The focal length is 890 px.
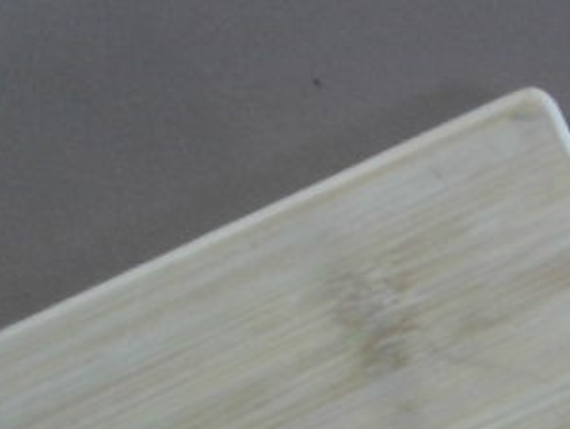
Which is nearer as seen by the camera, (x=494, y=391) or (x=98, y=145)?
(x=494, y=391)

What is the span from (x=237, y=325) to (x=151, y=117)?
0.04 metres

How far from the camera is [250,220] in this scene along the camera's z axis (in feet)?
0.51

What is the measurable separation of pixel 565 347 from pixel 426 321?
0.02 m

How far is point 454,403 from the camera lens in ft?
0.48

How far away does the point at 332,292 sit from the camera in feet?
0.50

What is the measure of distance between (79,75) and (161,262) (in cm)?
4.1

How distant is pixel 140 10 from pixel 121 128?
2.2cm

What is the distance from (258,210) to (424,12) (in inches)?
1.94

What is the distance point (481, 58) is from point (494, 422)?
0.221 ft

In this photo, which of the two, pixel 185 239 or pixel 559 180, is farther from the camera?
pixel 185 239

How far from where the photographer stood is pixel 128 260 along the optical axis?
0.555ft

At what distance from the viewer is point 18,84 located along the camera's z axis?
0.17 meters

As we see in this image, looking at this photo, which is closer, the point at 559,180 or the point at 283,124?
the point at 559,180

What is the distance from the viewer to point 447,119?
16.5 centimetres

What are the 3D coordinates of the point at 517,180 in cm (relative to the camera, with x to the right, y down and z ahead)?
(4.0, -0.6, 14.9)

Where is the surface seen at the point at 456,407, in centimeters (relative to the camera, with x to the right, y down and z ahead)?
(2.9, 3.3, 14.7)

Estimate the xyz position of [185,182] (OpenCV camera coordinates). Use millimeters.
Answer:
(-18, -6, 169)

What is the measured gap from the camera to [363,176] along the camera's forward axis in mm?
152

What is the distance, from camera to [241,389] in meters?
0.15

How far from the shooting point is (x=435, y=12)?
167 mm
